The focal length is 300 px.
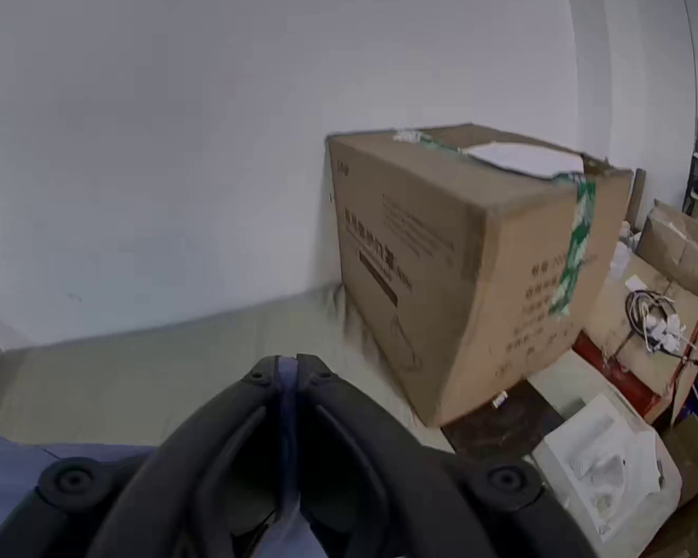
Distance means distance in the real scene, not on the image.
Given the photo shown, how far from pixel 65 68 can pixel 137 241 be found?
54.4 centimetres

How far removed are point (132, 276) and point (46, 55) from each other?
0.710 meters

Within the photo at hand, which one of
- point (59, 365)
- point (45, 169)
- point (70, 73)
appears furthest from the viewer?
point (59, 365)

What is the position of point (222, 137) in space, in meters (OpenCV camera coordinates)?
(-0.318, -0.365, 0.667)

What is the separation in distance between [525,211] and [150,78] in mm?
824

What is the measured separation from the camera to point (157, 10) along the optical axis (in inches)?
16.22

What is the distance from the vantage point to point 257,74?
610 millimetres

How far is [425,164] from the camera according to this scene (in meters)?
0.467

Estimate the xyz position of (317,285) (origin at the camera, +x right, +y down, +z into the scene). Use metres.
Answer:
(-0.108, 0.021, 1.029)

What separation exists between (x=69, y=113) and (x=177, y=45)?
0.342m

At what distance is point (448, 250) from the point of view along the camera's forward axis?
399 millimetres

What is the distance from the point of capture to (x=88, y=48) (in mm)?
381

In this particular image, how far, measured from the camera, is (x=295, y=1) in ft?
1.734

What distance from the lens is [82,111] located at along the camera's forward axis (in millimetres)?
463

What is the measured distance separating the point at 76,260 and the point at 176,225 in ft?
1.180

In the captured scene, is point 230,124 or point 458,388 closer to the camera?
point 458,388

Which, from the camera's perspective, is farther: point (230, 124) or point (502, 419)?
point (230, 124)

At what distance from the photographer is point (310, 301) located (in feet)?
3.180

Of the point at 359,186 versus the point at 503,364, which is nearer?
the point at 503,364

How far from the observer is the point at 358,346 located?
2.654 ft

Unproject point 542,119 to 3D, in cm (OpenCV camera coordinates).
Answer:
(88.7, -63.8, 103.7)

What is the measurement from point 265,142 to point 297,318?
520 mm

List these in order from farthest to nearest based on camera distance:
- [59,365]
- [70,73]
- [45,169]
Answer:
[59,365]
[45,169]
[70,73]
